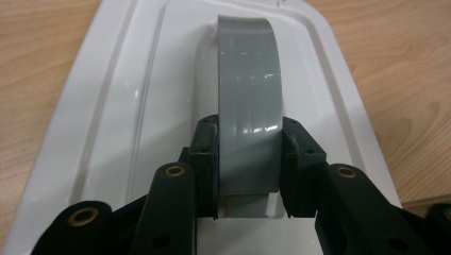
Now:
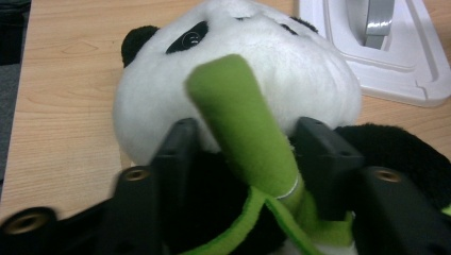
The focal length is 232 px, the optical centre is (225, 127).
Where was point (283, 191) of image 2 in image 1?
moved
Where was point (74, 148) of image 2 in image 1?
out of view
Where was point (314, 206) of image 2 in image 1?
moved
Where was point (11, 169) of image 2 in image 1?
out of view
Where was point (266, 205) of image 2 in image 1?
moved
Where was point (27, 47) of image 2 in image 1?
out of view
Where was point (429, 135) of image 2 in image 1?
out of view
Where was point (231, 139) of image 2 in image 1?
moved
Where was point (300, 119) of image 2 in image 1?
moved
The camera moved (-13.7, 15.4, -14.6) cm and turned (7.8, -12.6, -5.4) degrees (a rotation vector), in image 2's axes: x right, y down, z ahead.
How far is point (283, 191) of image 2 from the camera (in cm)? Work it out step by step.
Same point in image 1: it moved, so can't triangulate
Depth by eye ~ 8.0 cm
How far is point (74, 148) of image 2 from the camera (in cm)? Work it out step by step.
Same point in image 1: out of view, so can't triangulate
Depth by eye ~ 17.8 cm
